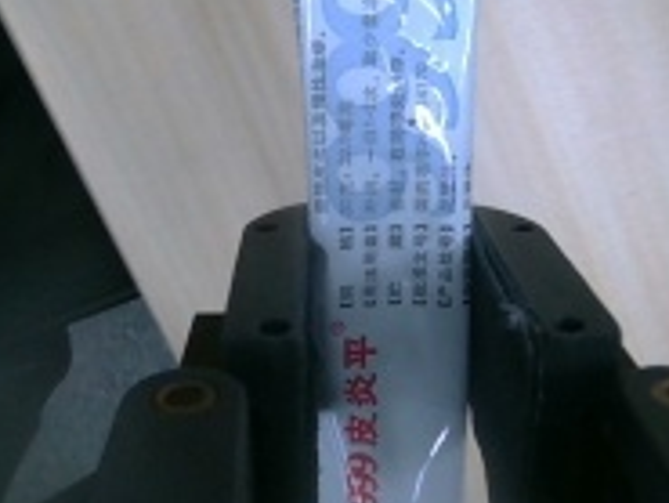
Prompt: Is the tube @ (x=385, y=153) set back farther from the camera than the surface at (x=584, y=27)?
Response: no

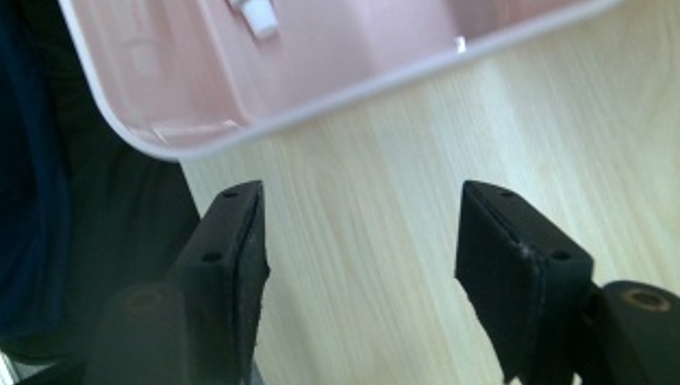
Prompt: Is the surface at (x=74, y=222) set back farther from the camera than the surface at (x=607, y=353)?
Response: yes

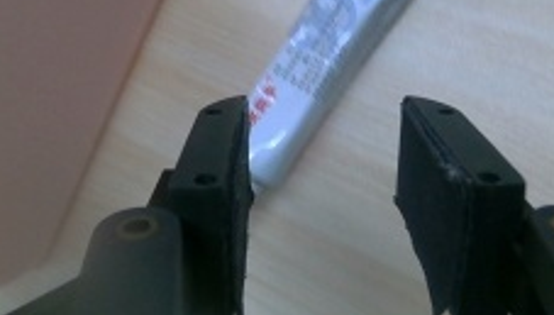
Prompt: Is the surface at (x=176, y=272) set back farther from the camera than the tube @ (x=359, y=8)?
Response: no

